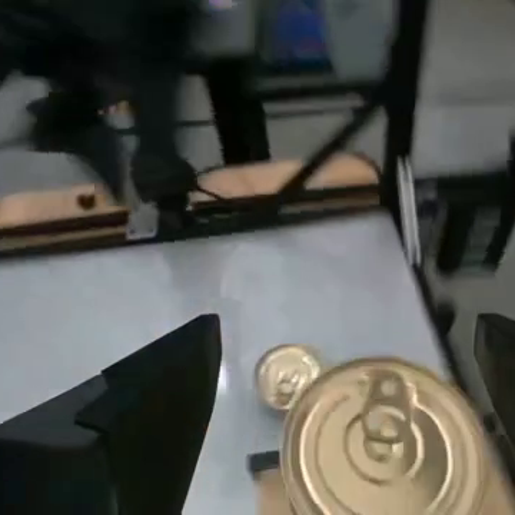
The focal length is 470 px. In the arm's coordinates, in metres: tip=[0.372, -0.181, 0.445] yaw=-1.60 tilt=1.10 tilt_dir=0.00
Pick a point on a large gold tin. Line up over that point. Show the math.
Large gold tin: pixel (386, 435)
Going straight down, the gripper lands at: (344, 483)
Error right in the picture: about 0.019 m
Error up in the picture: about 0.017 m
Picture right, in the arm's axes = (cos(yaw), sin(yaw)) = (cos(-1.60), sin(-1.60)) = (-0.029, -1.000)
Picture up, in the arm's axes = (-sin(yaw), cos(yaw)) = (1.000, -0.029)
Move = error right * picture right + error up * picture up = 0.019 * (-0.029, -1.000) + 0.017 * (1.000, -0.029) = (0.016, -0.019) m
Goal = tip + move = (0.372, -0.181) + (0.016, -0.019) = (0.388, -0.200) m
Distance to move = sqrt(0.016^2 + (-0.019)^2) = 0.025 m
Lined up before the move (within 0.02 m)? 0.025 >= 0.02, so no
